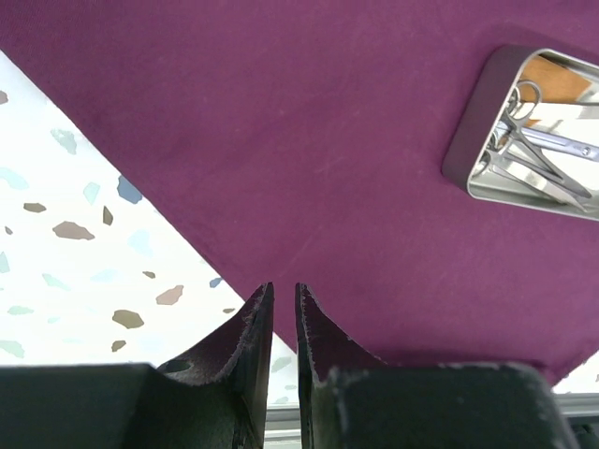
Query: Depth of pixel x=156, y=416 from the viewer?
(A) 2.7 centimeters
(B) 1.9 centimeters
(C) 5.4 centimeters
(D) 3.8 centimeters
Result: D
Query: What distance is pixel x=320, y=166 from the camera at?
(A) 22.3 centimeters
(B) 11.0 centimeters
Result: A
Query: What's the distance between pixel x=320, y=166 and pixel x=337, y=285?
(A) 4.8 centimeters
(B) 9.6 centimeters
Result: B
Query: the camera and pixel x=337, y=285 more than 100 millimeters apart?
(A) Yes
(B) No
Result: A
